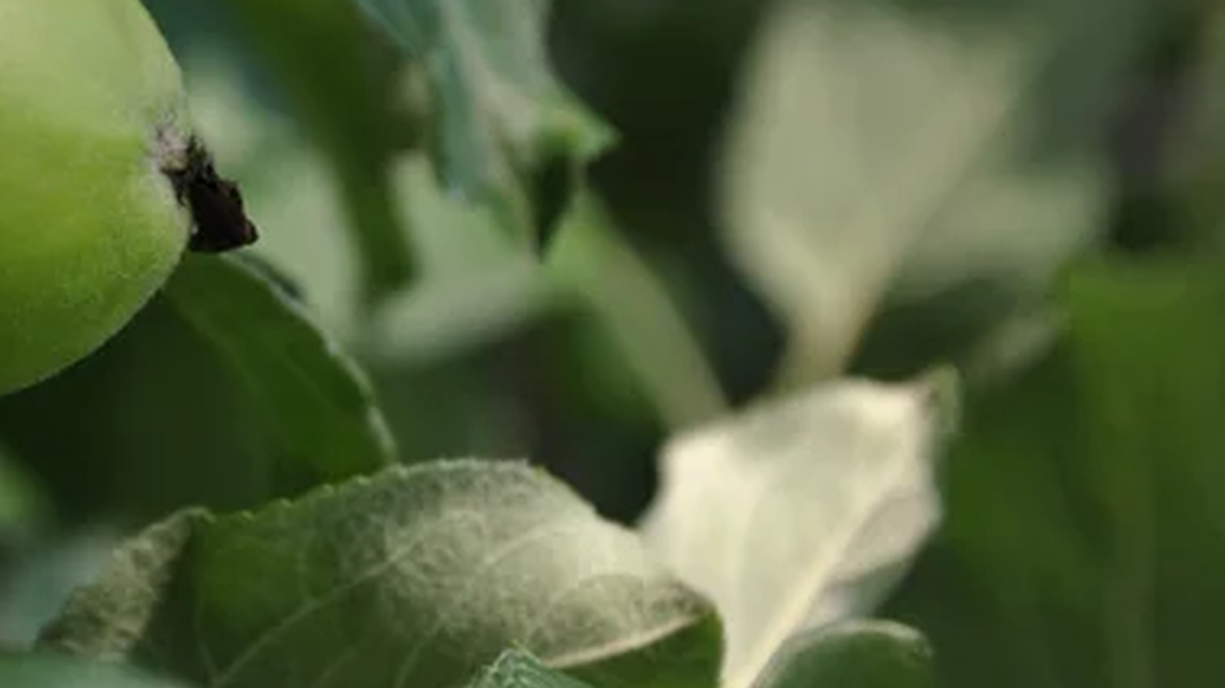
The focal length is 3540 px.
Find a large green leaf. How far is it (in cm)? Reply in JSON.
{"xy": [392, 605], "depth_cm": 27.8}
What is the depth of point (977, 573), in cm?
34.4
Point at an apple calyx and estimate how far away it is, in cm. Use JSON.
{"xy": [208, 201], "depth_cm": 25.6}
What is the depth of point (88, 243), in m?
0.243
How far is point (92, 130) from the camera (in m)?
0.241
